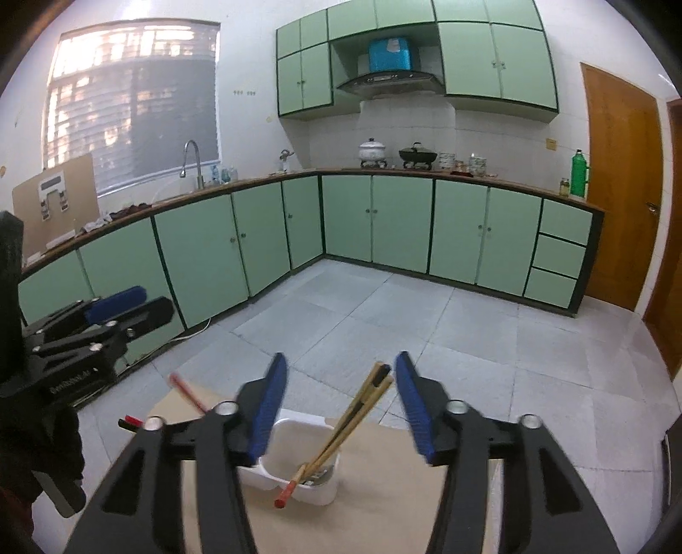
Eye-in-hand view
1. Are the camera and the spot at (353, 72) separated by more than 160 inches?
no
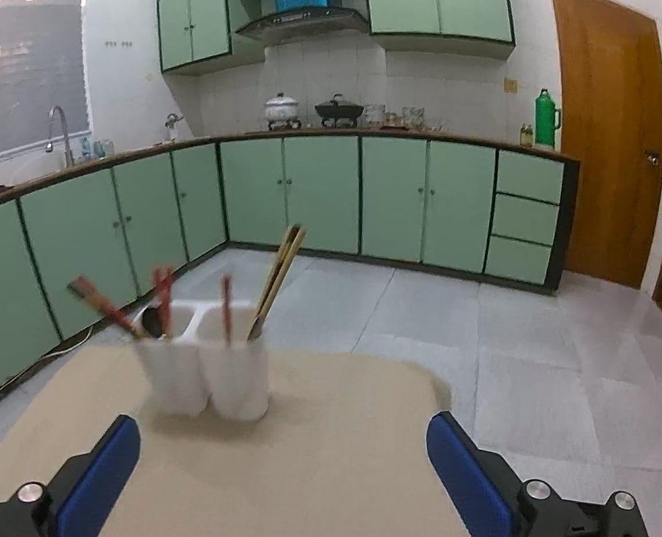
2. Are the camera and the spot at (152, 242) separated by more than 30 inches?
yes
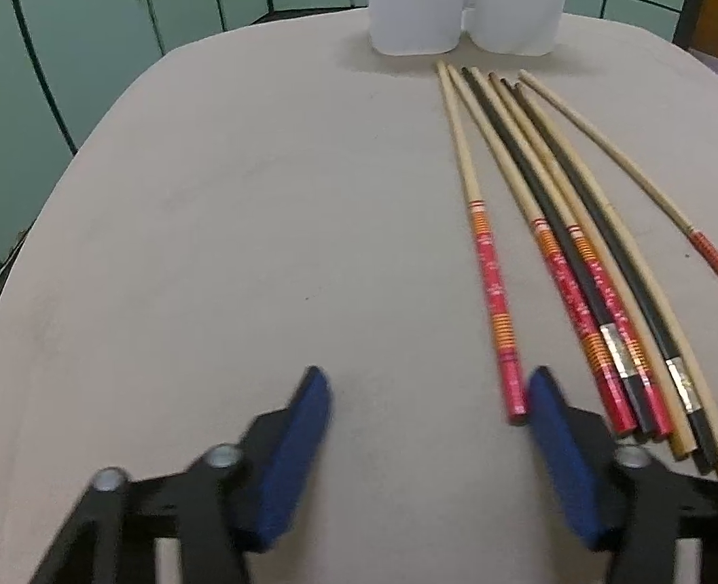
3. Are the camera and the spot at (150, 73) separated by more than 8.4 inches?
yes
